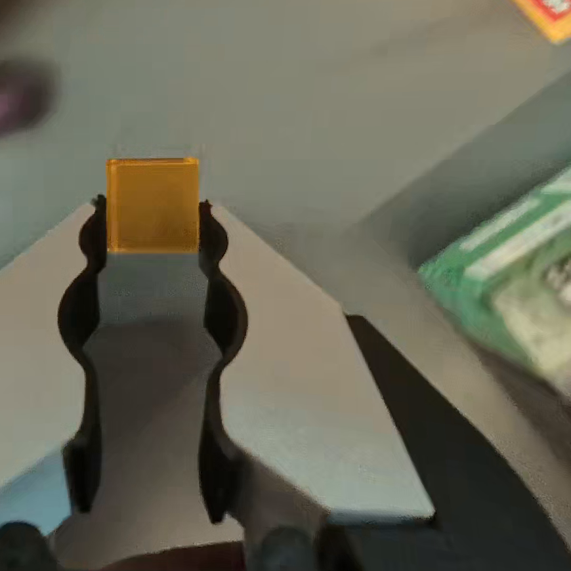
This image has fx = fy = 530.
Taking depth into account, what's the distance between the surface at (554,360) and the surface at (445,231) in cm? A rough figure will do. Return JSON. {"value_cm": 7}
From the camera, how far is the surface at (554,360) in cm? A rough figure will do. Return JSON. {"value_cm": 18}
depth of the surface at (161,543)
(Unit: cm) A rough figure will do. Return JSON. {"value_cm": 25}
